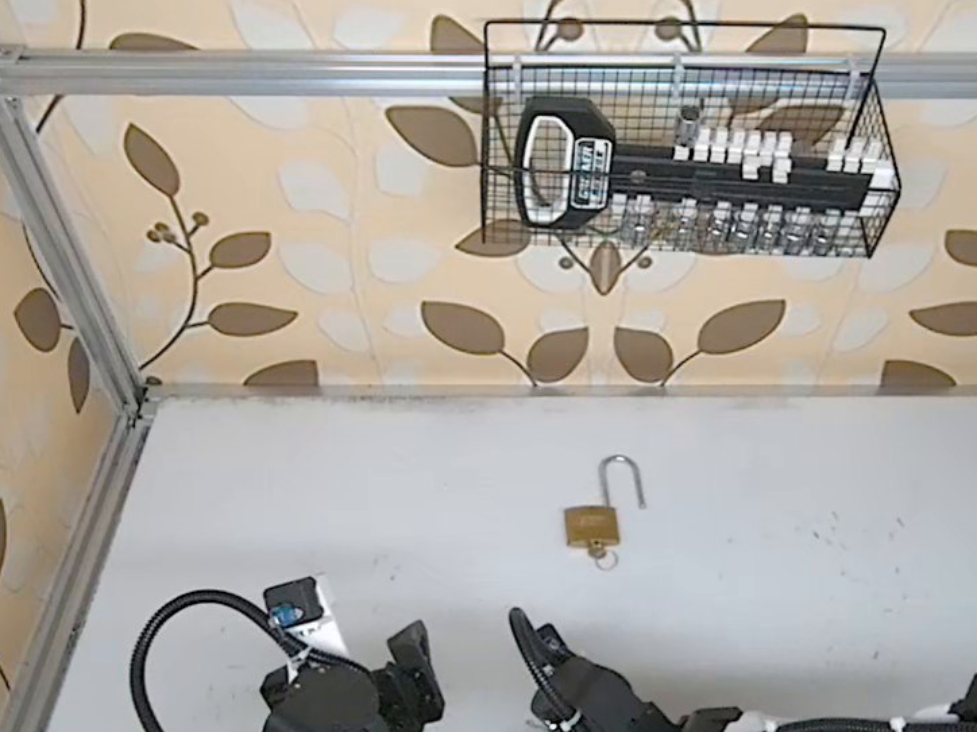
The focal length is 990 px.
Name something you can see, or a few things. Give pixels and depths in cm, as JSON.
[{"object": "large brass padlock", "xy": [586, 522], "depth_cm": 108.4}]
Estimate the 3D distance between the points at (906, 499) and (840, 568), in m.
0.130
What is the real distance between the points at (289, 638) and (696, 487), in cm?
58.5
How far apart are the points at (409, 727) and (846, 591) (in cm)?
53.2
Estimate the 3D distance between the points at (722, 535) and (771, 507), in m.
0.072
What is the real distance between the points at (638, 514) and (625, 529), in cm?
2.6
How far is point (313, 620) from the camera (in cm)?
68.8
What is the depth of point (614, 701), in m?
0.711
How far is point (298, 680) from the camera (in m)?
0.610
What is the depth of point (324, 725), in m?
0.583
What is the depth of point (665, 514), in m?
1.108
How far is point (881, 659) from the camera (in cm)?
99.1
